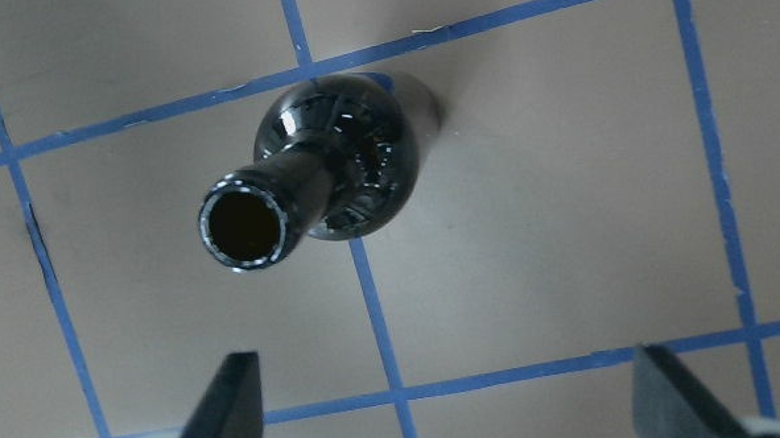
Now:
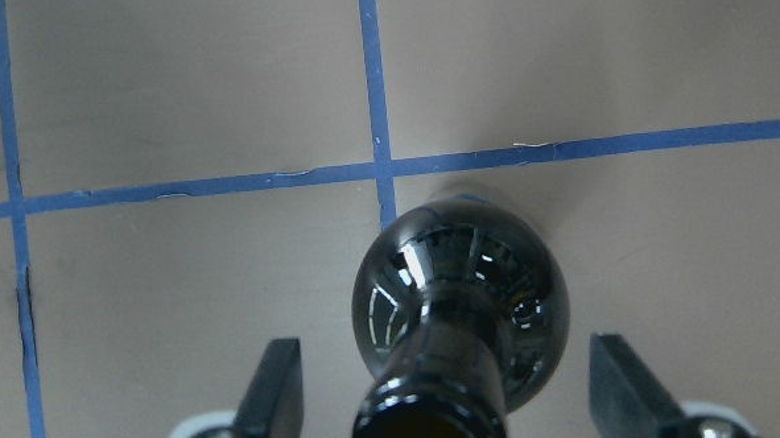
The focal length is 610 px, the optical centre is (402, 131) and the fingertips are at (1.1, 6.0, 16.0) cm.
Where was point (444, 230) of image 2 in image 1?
[317, 97]
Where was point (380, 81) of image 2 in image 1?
out of view
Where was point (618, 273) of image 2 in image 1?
[515, 128]
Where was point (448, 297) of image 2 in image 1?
[307, 145]
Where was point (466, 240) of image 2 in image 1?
[332, 103]
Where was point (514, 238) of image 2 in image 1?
[373, 100]
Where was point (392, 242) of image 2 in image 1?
[276, 112]
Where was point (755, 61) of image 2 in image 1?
out of view
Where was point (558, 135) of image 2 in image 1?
[449, 17]
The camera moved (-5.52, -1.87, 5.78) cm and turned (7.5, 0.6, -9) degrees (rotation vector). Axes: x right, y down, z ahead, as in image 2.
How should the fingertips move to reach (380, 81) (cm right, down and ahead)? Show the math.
In image 1: out of view, so can't triangulate
Depth ≈ 36.0 cm
Right of the camera = (x - centre x) · depth / focal length = (380 - 402) · 36.0 / 610 = -1.3 cm
Down from the camera = (y - centre y) · depth / focal length = (81 - 131) · 36.0 / 610 = -3.0 cm
From the fingertips = (right, down, depth) - fingertips = (-1.3, -3.0, 36.0) - (1.1, 6.0, 16.0) = (-2.4, -9.0, 20.0) cm
Between the fingers? no
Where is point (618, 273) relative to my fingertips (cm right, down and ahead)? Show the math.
In image 1: (515, 128)
Lens distortion: small
Corrected for the turn = (515, 128) rotated by (-7.5, -0.6, 9) degrees = (502, 225)
Disparity in x = 502 - 618 = -116 px
Pixels from centre = 502 - 402 = 100 px
Depth = (focal length · move right - pixels from centre · move ahead) / disparity = (610 · (-5.52) - 100 · 5.78) / (-116) = (-3367.2 - 578) / (-116) = -3945.2 / (-116) = 34.0 cm
Right of the camera = (x - centre x) · depth / focal length = (618 - 402) · 34.0 / 610 = 12.0 cm
Down from the camera = (y - centre y) · depth / focal length = (273 - 131) · 34.0 / 610 = 7.9 cm
From the fingertips = (right, down, depth) - fingertips = (12.0, 7.9, 34.0) - (1.1, 6.0, 16.0) = (10.9, 1.9, 18.0) cm
Between the fingers? no
